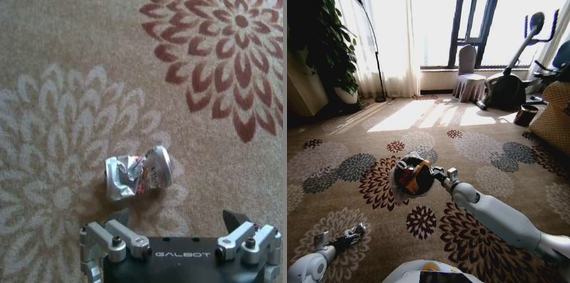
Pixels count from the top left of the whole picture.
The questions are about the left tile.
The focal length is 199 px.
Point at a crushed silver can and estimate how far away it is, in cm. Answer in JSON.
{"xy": [138, 175], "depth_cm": 33.3}
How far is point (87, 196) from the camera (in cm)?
33.4
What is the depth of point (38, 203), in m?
0.319
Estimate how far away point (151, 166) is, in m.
0.338
